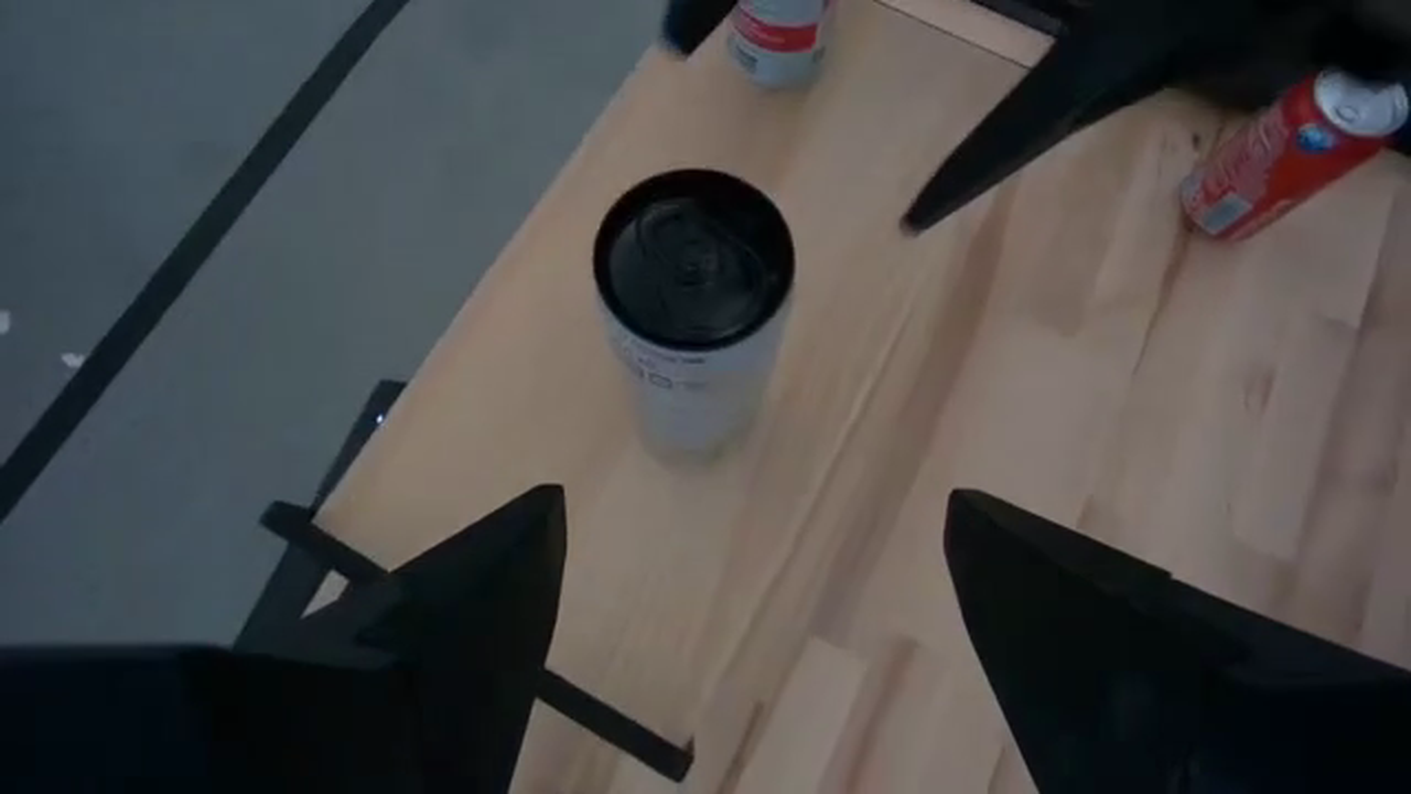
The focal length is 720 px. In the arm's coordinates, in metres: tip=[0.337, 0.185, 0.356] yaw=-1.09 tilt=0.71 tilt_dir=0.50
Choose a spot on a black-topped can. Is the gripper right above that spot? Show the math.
Black-topped can: at (693, 250)
Where the gripper would land: (741, 623)
Gap right in the image ≈ -0.016 m
Gap up in the image ≈ 0.088 m
Image right, in the arm's axes = (cos(yaw), sin(yaw)) = (cos(-1.09), sin(-1.09)) = (0.462, -0.887)
Image up, in the arm's axes = (-sin(yaw), cos(yaw)) = (0.887, 0.462)
Move = gap right * image right + gap up * image up = -0.016 * (0.462, -0.887) + 0.088 * (0.887, 0.462) = (0.071, 0.055) m
Goal = tip + move = (0.337, 0.185) + (0.071, 0.055) = (0.408, 0.240) m
Distance to move = sqrt(0.071^2 + 0.055^2) = 0.090 m
Lined up (within 0.02 m)? 0.090 >= 0.02, so no
